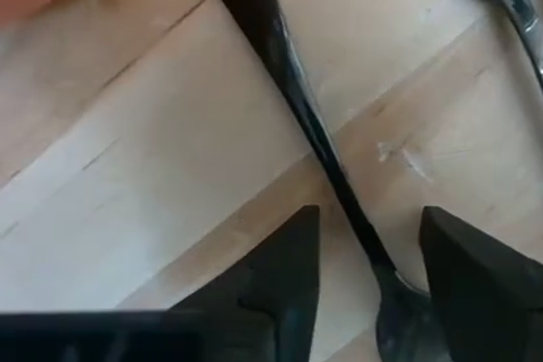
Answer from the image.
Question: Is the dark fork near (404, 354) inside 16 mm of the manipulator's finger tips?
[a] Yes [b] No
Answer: [b]

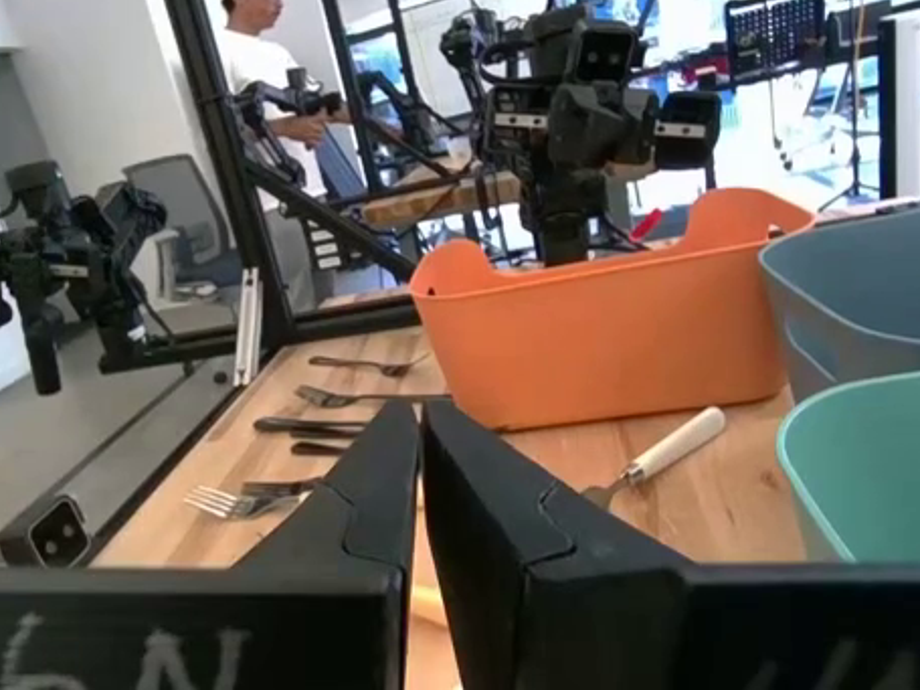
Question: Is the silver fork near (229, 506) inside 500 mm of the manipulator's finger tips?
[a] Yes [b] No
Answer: [a]

